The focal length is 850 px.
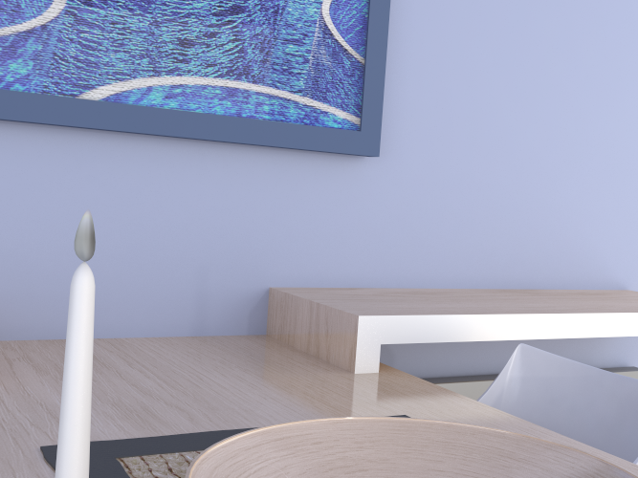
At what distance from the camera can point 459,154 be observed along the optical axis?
7.89 feet

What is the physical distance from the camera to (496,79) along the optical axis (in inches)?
96.3

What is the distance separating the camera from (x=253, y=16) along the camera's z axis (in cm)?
202

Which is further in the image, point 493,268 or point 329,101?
point 493,268

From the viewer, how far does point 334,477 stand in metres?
1.00

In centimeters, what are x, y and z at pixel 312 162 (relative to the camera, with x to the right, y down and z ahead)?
(-2, -20, 220)

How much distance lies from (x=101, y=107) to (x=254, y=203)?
45 centimetres

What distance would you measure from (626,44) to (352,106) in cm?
107

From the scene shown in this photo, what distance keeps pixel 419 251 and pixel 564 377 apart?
701 millimetres

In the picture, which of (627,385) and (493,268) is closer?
(627,385)

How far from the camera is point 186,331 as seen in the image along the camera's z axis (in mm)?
2081

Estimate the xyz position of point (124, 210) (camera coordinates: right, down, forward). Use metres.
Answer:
(-0.45, -0.07, 1.99)

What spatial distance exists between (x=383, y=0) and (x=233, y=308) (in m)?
0.87

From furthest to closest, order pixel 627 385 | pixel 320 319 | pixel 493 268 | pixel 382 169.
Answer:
pixel 493 268, pixel 382 169, pixel 320 319, pixel 627 385

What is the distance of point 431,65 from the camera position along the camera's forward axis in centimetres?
234

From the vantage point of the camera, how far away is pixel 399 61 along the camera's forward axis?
2292 mm

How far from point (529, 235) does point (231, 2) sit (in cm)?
115

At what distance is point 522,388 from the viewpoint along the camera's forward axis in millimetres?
1814

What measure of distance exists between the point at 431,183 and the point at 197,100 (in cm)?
73

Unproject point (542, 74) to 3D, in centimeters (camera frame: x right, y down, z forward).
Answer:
(68, -50, 252)

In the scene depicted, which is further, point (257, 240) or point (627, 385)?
point (257, 240)

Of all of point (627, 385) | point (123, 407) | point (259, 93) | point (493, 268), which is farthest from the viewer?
point (493, 268)

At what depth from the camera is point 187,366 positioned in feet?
5.72
